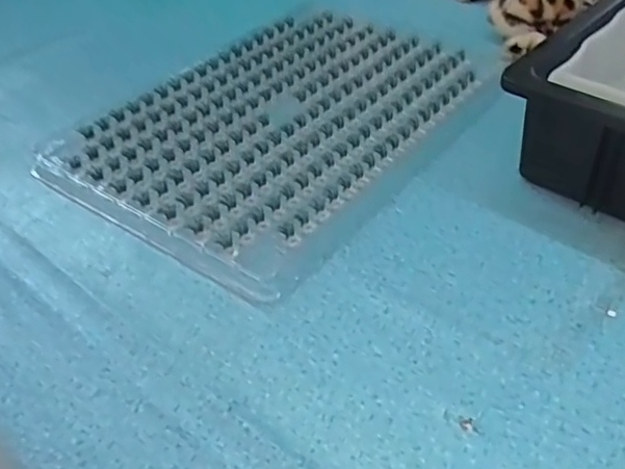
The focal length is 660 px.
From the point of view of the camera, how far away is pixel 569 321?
398 mm

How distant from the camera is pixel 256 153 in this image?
539 mm

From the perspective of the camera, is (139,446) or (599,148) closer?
(139,446)

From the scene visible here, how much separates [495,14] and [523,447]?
1.583ft

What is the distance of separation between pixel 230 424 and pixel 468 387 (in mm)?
132

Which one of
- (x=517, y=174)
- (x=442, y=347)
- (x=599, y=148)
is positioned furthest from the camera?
(x=517, y=174)

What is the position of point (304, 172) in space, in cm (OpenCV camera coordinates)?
(-0.6, -4.9, 51.3)

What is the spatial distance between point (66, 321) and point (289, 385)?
0.487 feet

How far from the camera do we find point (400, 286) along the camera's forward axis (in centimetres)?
43.0

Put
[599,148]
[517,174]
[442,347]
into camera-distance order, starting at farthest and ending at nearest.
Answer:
[517,174], [599,148], [442,347]

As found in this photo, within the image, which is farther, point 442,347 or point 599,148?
point 599,148

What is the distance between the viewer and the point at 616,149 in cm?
42.5

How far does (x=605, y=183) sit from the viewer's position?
0.443 m

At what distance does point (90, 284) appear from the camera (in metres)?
0.439

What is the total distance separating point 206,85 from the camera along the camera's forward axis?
2.067 ft

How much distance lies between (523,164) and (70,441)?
1.195 ft

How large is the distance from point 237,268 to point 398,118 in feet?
0.720

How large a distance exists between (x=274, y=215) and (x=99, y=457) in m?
0.202

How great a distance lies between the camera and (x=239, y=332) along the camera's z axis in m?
0.406

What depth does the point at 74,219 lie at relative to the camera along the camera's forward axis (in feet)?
1.648

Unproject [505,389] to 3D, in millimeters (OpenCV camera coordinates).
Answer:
(108, 86, 365)

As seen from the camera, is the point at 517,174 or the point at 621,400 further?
the point at 517,174

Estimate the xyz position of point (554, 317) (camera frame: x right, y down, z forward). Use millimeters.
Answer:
(149, 51, 401)
